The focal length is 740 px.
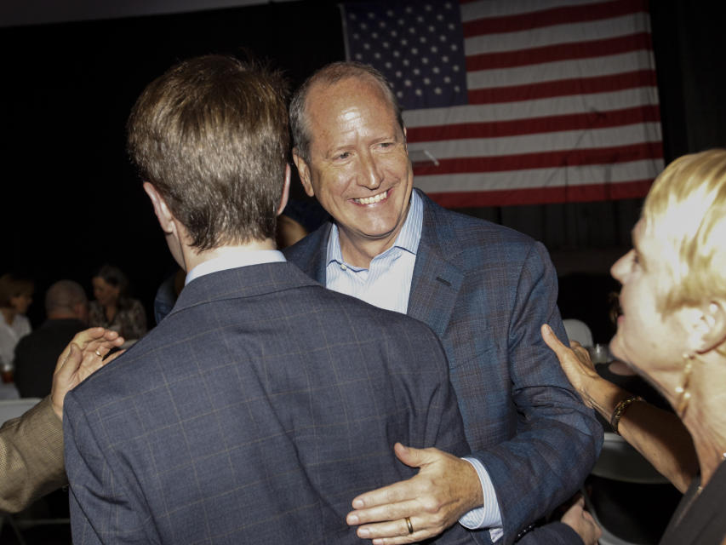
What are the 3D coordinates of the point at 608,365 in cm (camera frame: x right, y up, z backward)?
(112, -42, -334)

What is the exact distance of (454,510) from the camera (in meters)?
1.28

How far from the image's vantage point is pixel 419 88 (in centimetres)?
798

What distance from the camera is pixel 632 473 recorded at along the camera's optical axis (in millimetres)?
2750

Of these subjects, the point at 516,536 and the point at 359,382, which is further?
the point at 516,536

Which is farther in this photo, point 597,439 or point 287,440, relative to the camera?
point 597,439

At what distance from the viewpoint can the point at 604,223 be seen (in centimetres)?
840

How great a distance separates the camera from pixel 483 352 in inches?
66.2

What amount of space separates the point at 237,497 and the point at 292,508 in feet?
0.28

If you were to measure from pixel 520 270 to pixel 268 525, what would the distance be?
889 millimetres

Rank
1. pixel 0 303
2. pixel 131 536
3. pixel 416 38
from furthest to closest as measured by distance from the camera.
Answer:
pixel 416 38 > pixel 0 303 > pixel 131 536

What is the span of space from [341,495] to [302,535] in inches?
3.3

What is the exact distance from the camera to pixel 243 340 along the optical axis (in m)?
1.10

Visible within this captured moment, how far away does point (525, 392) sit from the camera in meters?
1.68

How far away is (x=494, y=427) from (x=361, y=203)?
674 mm

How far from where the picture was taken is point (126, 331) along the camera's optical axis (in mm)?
6498

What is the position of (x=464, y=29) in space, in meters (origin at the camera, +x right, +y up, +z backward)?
(1.08, 2.59, -7.85)

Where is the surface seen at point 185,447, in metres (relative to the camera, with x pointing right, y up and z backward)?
(-0.26, -0.25, -1.07)

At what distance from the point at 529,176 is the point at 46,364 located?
522 centimetres

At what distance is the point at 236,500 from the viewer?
3.55 feet

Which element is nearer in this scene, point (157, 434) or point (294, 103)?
point (157, 434)

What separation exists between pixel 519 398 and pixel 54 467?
111cm

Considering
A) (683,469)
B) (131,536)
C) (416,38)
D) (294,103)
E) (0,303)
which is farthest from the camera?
(416,38)
